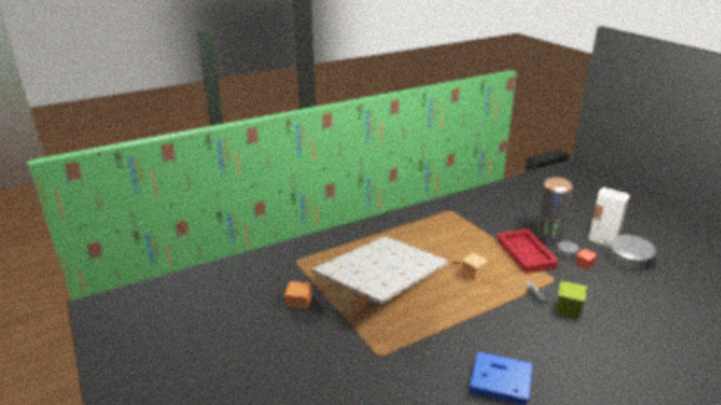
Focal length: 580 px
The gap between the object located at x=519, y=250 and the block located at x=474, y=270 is 0.07 m.
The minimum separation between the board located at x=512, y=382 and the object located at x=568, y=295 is 0.16 m.
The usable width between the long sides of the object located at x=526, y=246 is 0.06 m.
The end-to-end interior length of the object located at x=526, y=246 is 0.11 m.
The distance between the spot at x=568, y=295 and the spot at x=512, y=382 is 0.22 m.
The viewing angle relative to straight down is 61 deg.
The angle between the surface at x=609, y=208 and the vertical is 0 deg.
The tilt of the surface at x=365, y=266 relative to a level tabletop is 11 deg.
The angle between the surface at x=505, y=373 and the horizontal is 3 deg.
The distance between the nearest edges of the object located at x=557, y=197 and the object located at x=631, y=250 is 0.09 m.
